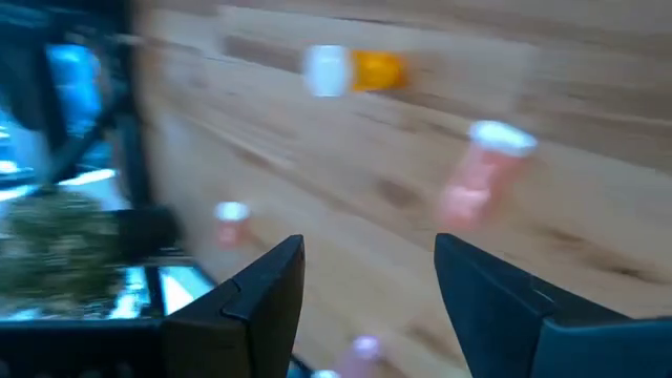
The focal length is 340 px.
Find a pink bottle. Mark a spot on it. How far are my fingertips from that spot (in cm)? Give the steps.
Where the fingertips would meet: pixel (375, 247), depth ≈ 10.9 cm
Pink bottle: pixel (502, 145), depth ≈ 19.0 cm
Ahead = object depth - fingertip depth = 19.0 - 10.9 = 8.1 cm
Right of the fingertips ≈ 7.9 cm
Down from the fingertips ≈ -4.3 cm
Total distance = √(ahead² + right² + down²) = √(8.1² + 7.9² + (-4.3)²) = 12.1 cm
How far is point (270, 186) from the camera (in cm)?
34.4
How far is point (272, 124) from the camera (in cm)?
31.6
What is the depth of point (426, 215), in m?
0.235
